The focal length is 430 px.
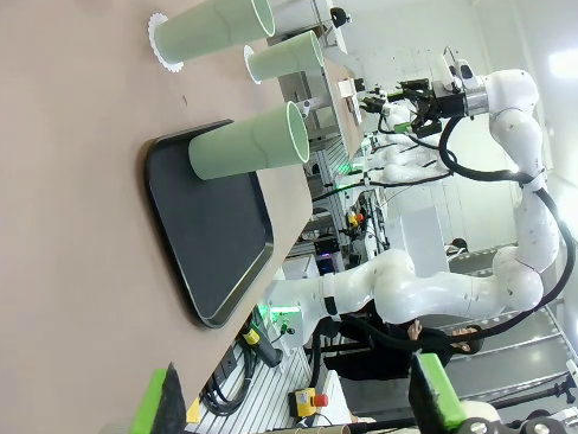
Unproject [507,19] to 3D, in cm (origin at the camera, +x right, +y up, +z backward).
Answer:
(224.6, 204.7, -371.8)

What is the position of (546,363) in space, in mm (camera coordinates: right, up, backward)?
(2395, -1360, -3340)

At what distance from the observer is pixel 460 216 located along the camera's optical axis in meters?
5.19

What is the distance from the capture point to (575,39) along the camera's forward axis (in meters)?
2.58

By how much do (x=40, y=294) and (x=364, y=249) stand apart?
2389 millimetres

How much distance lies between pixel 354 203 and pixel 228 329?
219.7cm

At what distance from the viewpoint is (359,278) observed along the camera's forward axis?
1074 millimetres

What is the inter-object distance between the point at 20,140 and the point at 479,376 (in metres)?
4.10

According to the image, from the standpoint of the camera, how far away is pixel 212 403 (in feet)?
2.51

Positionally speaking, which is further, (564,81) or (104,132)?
(564,81)

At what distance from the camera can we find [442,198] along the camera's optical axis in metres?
5.13

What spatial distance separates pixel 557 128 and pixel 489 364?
229.4 cm

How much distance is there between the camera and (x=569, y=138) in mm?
3106

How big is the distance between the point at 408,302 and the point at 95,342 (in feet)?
2.56

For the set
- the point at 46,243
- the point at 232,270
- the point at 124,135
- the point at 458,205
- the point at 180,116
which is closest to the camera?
the point at 46,243

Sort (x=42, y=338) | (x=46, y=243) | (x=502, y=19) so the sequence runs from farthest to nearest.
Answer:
1. (x=502, y=19)
2. (x=46, y=243)
3. (x=42, y=338)

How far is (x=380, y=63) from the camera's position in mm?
4995

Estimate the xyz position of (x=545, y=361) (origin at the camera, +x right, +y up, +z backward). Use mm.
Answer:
(2402, -1348, -3377)

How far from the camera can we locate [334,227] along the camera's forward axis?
8.532 ft

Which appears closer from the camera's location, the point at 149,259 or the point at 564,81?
the point at 149,259

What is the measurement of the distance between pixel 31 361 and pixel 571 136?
3886mm

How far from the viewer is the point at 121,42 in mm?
486
